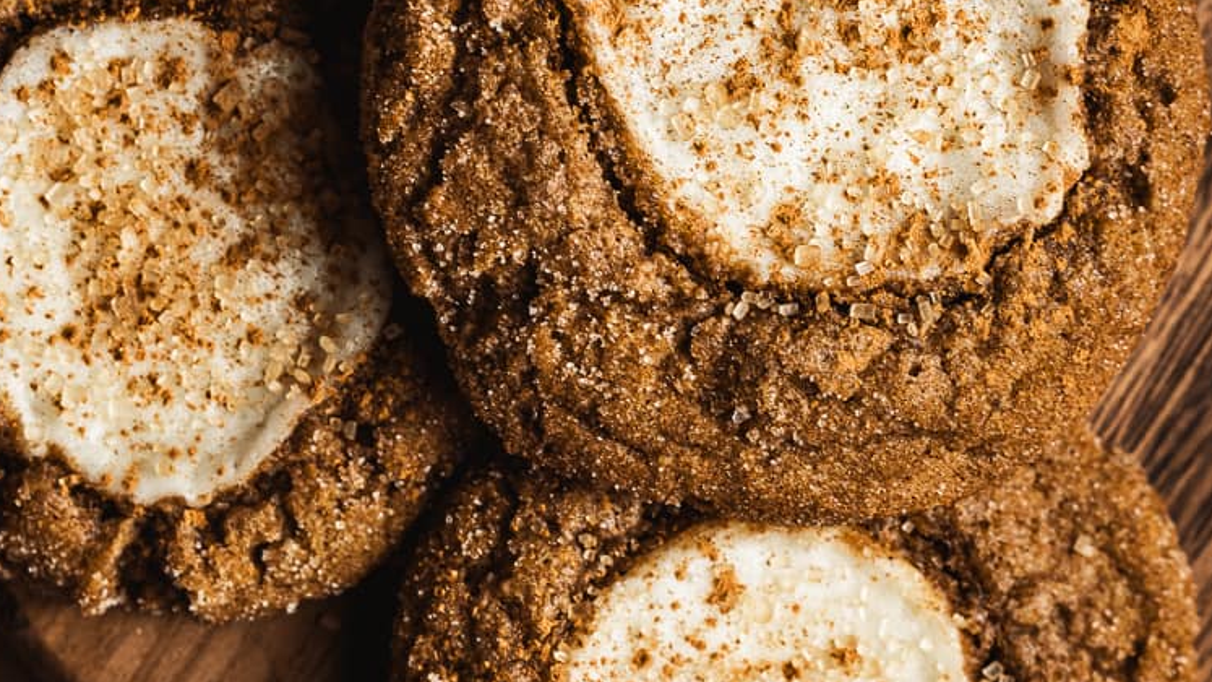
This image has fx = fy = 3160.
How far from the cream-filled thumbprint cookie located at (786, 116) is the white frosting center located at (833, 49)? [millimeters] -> About 8 mm apart.
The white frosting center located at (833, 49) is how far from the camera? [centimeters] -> Roughly 30.0 cm.
